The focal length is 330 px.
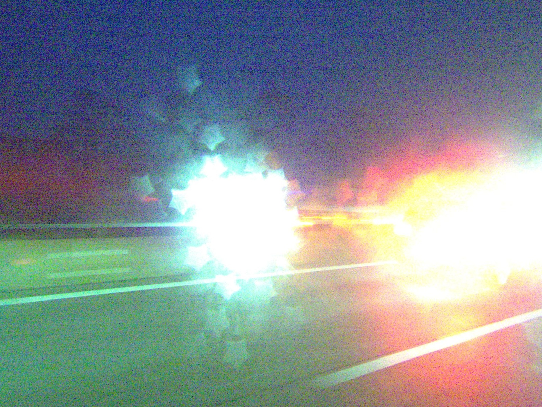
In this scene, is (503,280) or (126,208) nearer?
(503,280)

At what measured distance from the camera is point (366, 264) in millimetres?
5614

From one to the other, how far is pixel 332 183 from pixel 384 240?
22506 mm

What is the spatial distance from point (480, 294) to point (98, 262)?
22.8ft

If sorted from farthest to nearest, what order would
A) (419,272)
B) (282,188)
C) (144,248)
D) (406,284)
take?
(282,188) → (144,248) → (406,284) → (419,272)

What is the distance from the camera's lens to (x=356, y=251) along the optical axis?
582cm

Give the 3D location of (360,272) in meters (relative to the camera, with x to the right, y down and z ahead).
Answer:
(1.48, 1.10, 5.65)

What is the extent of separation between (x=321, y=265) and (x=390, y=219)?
127 inches

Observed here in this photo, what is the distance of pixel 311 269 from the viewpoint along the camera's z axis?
26.1 feet

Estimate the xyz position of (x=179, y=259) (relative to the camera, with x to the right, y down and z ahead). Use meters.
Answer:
(-1.97, 1.16, 7.05)

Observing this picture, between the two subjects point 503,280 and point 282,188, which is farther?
point 282,188

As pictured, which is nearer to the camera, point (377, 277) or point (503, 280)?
point (377, 277)

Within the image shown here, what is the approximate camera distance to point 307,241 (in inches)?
355

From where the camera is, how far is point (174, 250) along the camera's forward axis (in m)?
7.03

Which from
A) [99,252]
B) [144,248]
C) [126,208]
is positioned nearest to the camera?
[99,252]

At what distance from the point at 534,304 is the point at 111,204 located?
40.0 meters

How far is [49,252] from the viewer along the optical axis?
5831 millimetres

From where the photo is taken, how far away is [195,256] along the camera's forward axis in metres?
7.24

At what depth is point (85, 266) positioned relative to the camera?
240 inches

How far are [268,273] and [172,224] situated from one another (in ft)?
13.3

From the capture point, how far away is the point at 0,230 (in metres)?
7.63

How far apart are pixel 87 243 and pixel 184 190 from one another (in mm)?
50123

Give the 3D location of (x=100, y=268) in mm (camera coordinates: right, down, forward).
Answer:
(-3254, 1188, 6178)
